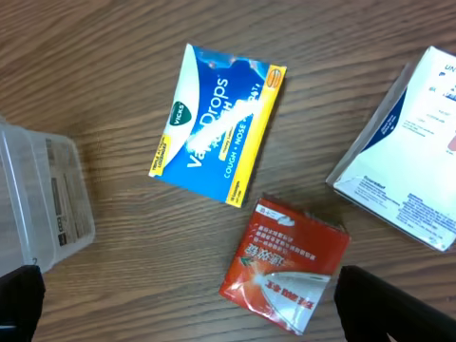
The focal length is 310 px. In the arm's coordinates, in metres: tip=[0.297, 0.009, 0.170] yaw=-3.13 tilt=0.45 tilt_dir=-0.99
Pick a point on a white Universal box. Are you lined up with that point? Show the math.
White Universal box: at (412, 171)
Spot straight below the gripper: (234, 203)
Gap right in the picture ≈ 0.117 m
Gap up in the picture ≈ 0.029 m
Picture right, in the arm's axes = (cos(yaw), sin(yaw)) = (cos(-3.13), sin(-3.13)) = (-1.000, -0.012)
Picture up, in the arm's axes = (-sin(yaw), cos(yaw)) = (0.012, -1.000)
Move = gap right × picture right + gap up × picture up = 0.117 × (-1.000, -0.012) + 0.029 × (0.012, -1.000) = (-0.117, -0.030) m
Target = tip + move = (0.297, 0.009) + (-0.117, -0.030) = (0.180, -0.021) m
Distance to move = √((-0.117)² + (-0.030)²) = 0.121 m
Lined up (within 0.02 m)? 0.121 ≥ 0.02, so no
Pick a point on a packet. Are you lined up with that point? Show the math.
Packet: at (293, 247)
Spot straight below the gripper: (234, 203)
Gap right in the picture ≈ 0.044 m
Gap up in the picture ≈ -0.031 m
Picture right, in the arm's axes = (cos(yaw), sin(yaw)) = (cos(-3.13), sin(-3.13)) = (-1.000, -0.012)
Picture up, in the arm's axes = (-sin(yaw), cos(yaw)) = (0.012, -1.000)
Move = gap right × picture right + gap up × picture up = 0.044 × (-1.000, -0.012) + (-0.031) × (0.012, -1.000) = (-0.044, 0.030) m
Target = tip + move = (0.297, 0.009) + (-0.044, 0.030) = (0.253, 0.039) m
Distance to move = √((-0.044)² + 0.030²) = 0.053 m
Lined up (within 0.02 m)? 0.053 ≥ 0.02, so no
